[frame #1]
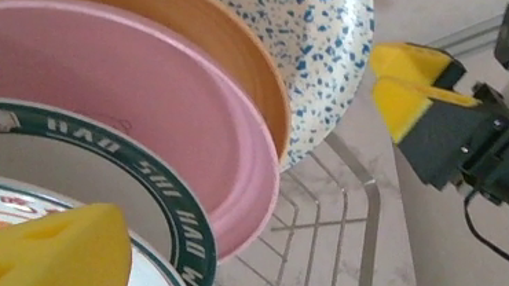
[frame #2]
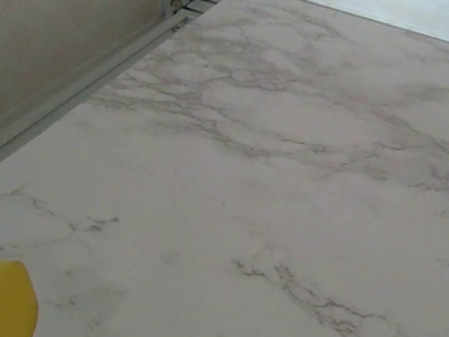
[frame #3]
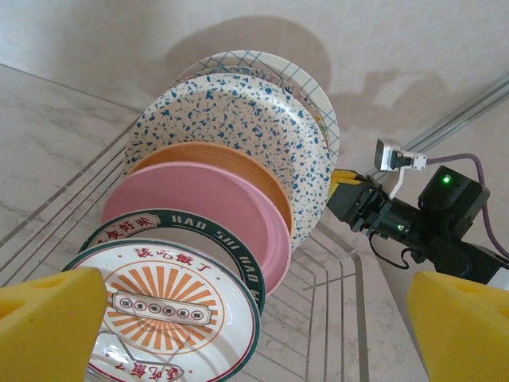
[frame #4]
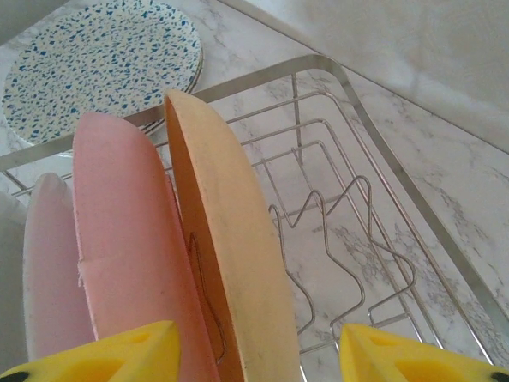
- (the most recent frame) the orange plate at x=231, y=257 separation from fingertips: 2.5 centimeters.
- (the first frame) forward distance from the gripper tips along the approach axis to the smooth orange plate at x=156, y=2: 17.2 centimeters.
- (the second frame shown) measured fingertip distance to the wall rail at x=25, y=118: 28.1 centimeters.
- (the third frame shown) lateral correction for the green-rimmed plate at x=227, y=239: Left 2.6 centimeters.
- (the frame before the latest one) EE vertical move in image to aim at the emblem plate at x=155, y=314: Down.
